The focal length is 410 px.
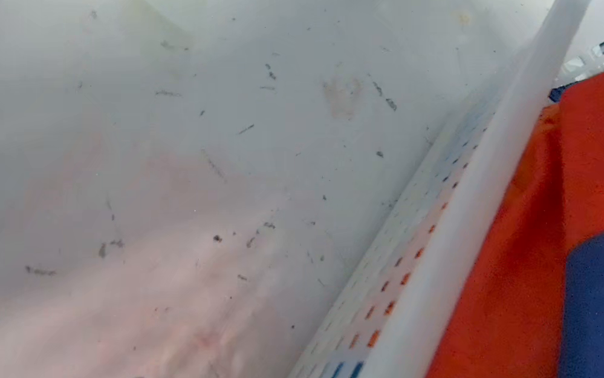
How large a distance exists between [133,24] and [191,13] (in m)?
0.029

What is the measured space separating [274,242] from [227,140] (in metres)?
0.051

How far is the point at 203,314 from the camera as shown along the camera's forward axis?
0.583 ft

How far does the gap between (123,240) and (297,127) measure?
0.098 metres

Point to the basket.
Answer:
(438, 243)

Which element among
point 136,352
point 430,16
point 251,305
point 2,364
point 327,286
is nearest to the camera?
point 2,364

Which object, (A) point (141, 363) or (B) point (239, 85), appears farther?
(B) point (239, 85)

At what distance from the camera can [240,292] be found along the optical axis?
7.35 inches

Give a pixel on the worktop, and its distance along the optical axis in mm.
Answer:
[29,173], 151 mm

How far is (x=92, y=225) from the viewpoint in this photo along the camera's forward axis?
6.29 inches

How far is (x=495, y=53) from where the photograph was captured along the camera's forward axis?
1.010 ft

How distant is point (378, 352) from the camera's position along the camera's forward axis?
101mm

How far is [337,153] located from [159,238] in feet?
0.332

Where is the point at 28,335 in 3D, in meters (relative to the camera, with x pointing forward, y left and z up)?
(0.146, 0.099, -0.049)

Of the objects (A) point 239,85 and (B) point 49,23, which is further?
(A) point 239,85

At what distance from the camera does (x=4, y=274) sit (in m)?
0.144

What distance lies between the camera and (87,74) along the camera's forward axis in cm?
16.4

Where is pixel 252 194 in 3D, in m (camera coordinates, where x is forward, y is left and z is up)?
(0.195, 0.024, -0.002)

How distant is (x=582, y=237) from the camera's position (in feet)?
0.352
